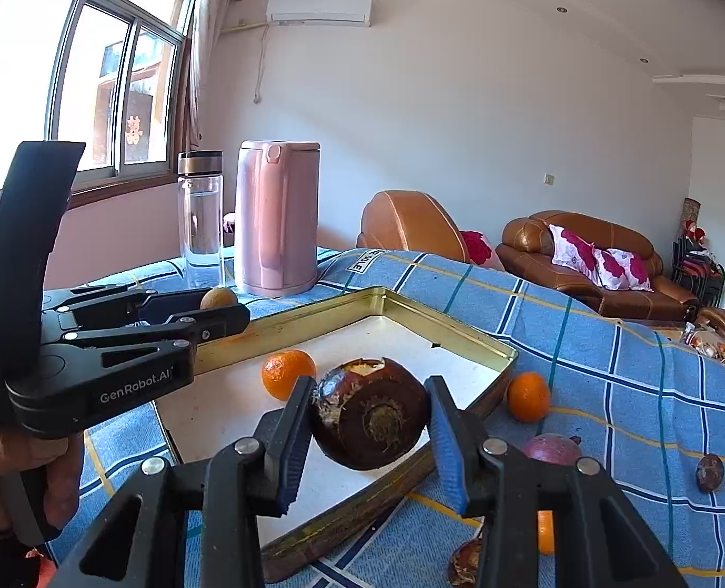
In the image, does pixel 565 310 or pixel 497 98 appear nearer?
pixel 565 310

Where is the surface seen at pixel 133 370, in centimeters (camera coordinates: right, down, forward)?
(-8.4, 2.7, 9.5)

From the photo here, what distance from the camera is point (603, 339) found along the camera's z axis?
31.7 centimetres

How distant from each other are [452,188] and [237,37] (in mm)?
2234

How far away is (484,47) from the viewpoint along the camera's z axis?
1.98 metres

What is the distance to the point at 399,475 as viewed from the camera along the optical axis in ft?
0.53

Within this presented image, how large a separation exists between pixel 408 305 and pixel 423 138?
7.666 feet

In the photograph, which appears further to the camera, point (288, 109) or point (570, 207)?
point (570, 207)

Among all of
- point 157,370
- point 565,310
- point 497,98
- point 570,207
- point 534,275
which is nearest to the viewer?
point 157,370

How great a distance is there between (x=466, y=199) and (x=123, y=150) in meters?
2.48

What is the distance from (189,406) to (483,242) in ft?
6.83

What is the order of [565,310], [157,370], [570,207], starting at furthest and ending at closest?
[570,207]
[565,310]
[157,370]

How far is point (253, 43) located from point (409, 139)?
152.8cm

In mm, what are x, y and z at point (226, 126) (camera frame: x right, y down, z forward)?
(-1090, -1346, 2174)

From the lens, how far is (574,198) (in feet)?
8.16

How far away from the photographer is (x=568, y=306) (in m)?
0.37

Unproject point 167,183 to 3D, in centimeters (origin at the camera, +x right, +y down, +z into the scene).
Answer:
(-122.2, -69.5, 167.0)

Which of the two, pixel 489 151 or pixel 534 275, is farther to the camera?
pixel 489 151

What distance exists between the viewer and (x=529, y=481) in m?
0.06

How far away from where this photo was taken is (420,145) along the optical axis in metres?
2.33

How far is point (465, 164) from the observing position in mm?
2396

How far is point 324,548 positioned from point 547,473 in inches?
5.61

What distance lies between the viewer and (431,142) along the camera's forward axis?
2.32 meters
